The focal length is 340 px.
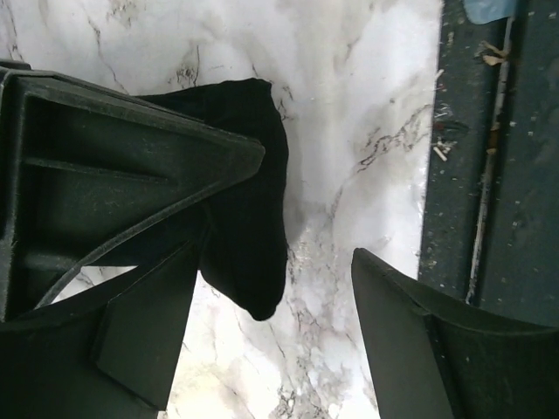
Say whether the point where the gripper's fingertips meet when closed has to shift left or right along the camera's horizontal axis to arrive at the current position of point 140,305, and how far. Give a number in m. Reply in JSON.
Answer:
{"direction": "left", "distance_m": 0.032}

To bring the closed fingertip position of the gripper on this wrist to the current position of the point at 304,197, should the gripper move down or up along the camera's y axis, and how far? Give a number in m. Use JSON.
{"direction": "up", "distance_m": 0.027}

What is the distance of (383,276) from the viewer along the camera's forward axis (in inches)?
4.08

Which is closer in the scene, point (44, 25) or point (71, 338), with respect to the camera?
point (71, 338)

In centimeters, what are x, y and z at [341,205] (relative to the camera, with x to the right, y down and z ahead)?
(3.0, -0.4, 17.3)

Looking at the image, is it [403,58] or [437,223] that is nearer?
[403,58]

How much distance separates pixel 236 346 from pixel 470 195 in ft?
0.535

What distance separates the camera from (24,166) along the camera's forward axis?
0.348 feet

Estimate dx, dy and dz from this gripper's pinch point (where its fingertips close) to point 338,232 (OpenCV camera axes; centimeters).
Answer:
(3.6, -0.9, 2.9)

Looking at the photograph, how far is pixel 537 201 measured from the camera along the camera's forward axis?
0.510ft

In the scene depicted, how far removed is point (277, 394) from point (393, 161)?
17.0 centimetres

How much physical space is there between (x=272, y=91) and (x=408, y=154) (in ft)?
0.227

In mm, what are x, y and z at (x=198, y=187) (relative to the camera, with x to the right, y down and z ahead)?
(-33, -11, 136)

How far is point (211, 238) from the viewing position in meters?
0.160

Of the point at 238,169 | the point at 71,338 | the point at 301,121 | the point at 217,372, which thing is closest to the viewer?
the point at 71,338

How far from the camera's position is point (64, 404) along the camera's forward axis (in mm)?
66

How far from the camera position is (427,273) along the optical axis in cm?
18.0

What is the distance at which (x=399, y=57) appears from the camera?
5.68 inches

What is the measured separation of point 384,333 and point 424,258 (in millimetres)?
89

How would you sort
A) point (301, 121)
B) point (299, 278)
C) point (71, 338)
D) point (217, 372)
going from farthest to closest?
point (217, 372) > point (299, 278) > point (301, 121) > point (71, 338)

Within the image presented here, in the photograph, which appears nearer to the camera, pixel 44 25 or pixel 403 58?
pixel 403 58

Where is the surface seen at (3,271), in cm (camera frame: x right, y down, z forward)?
(-9.3, 1.9, 11.3)

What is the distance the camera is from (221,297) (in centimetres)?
20.8

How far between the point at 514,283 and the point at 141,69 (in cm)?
21.5

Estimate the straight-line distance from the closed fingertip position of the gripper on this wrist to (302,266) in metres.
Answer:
0.046

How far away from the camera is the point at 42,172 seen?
0.116 m

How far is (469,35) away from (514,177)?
0.067m
